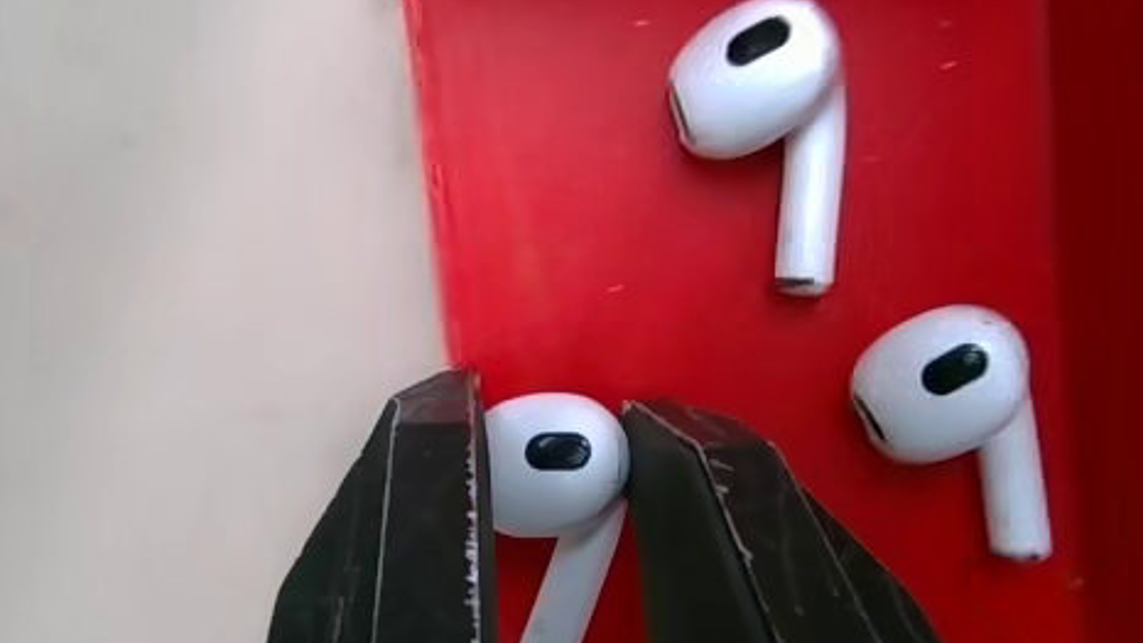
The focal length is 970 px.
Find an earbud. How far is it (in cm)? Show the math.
Position in the image: (938, 386)
Endpoints: (879, 448), (1037, 428)
Span in the image = sqrt((1037 - 879)^2 + (448 - 428)^2) = 159 px
Real span: about 1.6 cm
Distance from the camera = focal length * real span / span in the image = 970 * 1.6 / 159 = 9.8 cm
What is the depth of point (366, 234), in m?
0.11
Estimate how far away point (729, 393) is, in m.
0.11
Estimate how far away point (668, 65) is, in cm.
10.4
